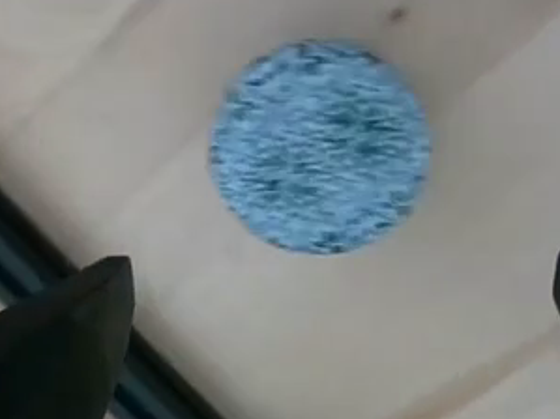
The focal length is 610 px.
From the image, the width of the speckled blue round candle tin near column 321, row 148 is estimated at 6.0cm.
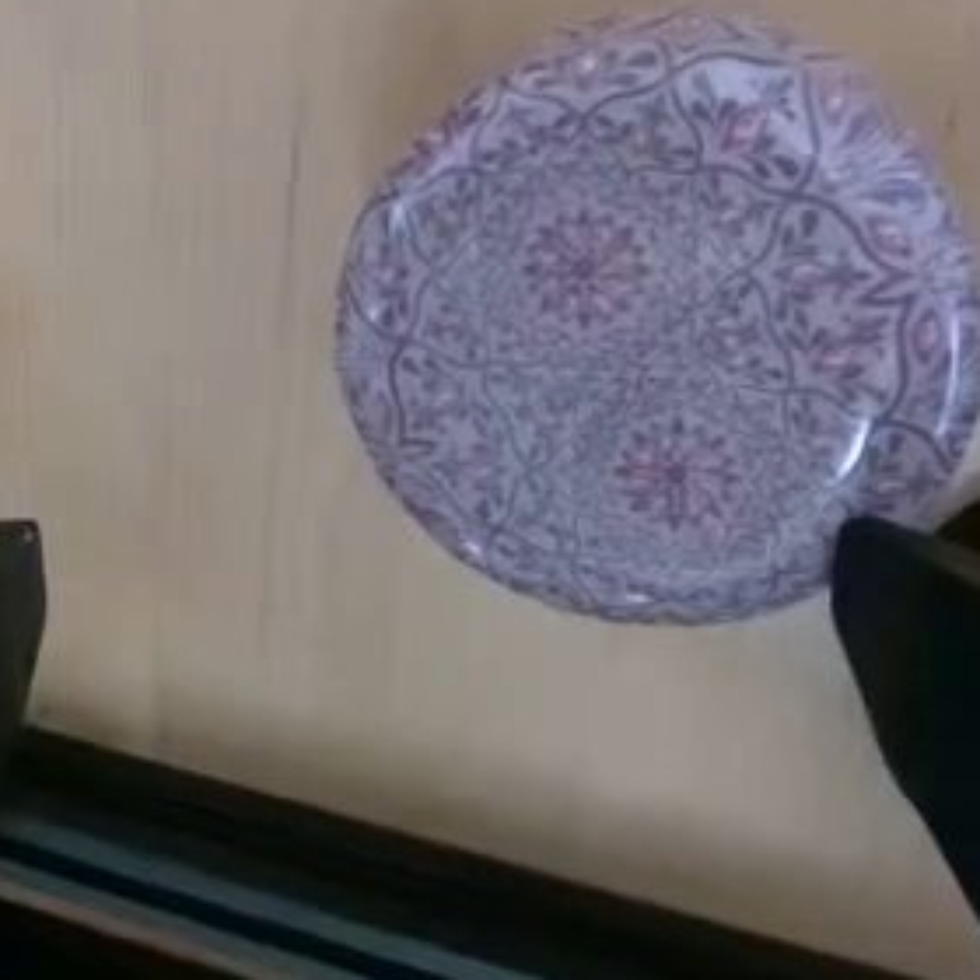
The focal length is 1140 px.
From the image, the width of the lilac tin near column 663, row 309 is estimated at 5.8cm.
